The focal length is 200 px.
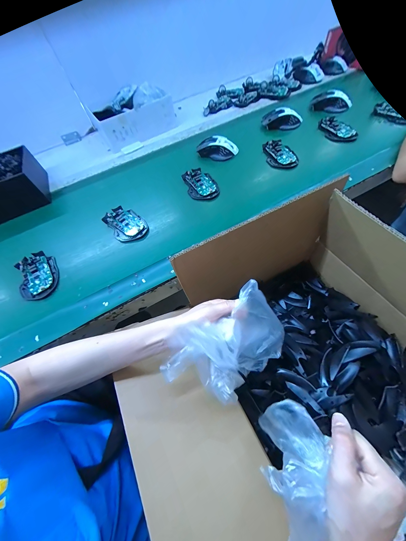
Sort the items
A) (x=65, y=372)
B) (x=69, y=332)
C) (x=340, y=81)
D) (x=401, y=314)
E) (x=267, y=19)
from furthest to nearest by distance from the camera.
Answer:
(x=267, y=19) > (x=340, y=81) > (x=401, y=314) > (x=69, y=332) > (x=65, y=372)

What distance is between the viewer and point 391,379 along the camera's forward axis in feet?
1.236

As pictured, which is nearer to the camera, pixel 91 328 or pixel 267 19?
pixel 91 328

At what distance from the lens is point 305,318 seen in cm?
48.5

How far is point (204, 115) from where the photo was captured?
26.69 inches

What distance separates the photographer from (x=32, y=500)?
0.584 feet

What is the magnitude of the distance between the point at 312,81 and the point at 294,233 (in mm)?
652

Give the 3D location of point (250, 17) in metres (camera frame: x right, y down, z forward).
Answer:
(0.237, -1.263, 0.977)

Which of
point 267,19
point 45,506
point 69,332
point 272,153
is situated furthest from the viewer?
point 267,19

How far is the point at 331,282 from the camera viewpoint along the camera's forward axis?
0.513m

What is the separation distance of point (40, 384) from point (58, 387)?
2.2 cm

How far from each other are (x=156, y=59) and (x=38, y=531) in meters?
1.048

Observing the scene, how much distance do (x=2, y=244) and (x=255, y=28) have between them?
1.531 m

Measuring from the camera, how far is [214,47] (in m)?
0.912

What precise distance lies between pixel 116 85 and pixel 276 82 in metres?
0.546

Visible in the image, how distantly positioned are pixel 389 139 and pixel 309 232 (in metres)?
0.327

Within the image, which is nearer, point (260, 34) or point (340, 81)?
point (340, 81)

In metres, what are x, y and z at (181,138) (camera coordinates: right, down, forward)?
(-0.067, -0.414, 0.612)

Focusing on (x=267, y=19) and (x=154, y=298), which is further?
(x=267, y=19)

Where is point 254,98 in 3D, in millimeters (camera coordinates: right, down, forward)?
(181, -606, 690)

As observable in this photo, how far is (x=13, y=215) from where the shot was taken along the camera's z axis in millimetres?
538

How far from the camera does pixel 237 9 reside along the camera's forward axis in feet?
2.924

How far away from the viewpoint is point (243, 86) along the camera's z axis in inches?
28.91
